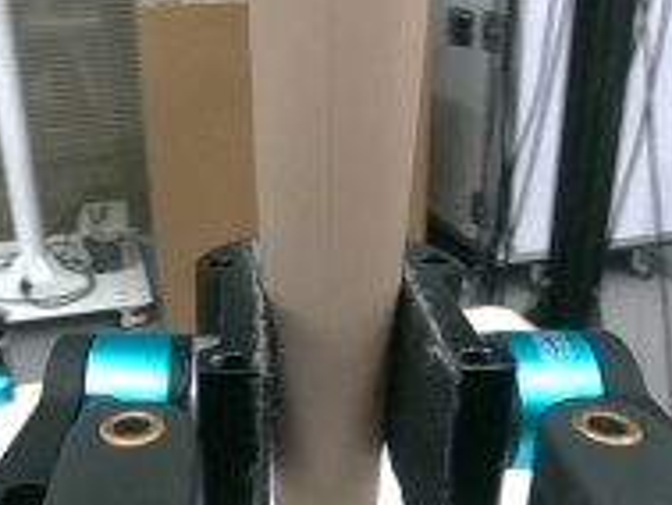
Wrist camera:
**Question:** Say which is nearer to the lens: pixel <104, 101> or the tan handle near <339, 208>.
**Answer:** the tan handle near <339, 208>

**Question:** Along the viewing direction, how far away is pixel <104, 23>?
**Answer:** 2.530 metres

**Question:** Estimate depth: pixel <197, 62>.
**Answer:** 1.915 metres

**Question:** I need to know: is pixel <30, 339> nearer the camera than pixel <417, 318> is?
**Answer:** no

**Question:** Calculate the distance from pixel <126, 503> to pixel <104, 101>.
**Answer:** 2.718 metres

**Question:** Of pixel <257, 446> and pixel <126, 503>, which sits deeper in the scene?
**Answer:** pixel <257, 446>

